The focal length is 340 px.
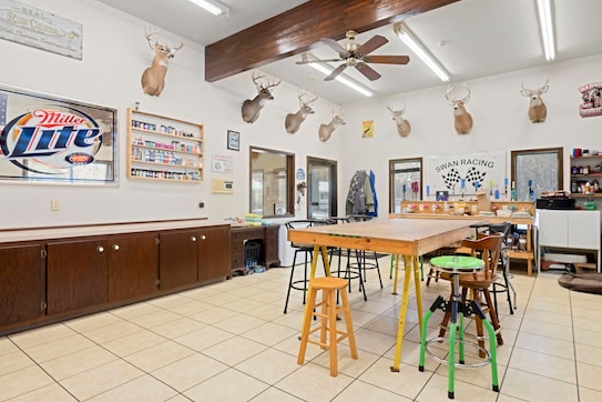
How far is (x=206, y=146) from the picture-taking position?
566cm

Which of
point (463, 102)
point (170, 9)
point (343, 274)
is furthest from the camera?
point (463, 102)

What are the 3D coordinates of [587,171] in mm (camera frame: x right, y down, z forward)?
(4931, -506, 5556)

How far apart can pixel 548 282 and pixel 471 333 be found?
9.50ft

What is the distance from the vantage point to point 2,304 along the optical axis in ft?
10.4

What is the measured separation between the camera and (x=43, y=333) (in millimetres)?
3311

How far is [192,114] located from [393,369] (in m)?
4.64

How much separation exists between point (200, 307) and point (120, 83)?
3.08 metres

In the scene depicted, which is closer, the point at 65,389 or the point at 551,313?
the point at 65,389

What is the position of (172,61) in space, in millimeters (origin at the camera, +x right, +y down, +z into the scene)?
(-1924, -2092, 5155)

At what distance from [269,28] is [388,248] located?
3687 millimetres

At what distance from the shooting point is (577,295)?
427 cm

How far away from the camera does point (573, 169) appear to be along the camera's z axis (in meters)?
5.67

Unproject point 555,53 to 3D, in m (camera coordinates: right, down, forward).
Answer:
(4.32, -2.49, 5.50)

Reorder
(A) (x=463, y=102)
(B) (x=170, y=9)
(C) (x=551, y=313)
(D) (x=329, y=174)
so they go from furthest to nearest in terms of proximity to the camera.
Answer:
(D) (x=329, y=174), (A) (x=463, y=102), (B) (x=170, y=9), (C) (x=551, y=313)

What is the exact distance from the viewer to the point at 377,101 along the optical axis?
26.8 feet

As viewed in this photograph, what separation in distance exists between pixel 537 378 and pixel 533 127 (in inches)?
212

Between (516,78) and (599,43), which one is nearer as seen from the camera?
(599,43)

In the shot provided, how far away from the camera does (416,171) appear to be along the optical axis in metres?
7.71

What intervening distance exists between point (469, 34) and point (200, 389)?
5.61m

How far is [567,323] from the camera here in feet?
10.9

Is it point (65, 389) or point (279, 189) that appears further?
point (279, 189)

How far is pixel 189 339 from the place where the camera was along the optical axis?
3104 mm
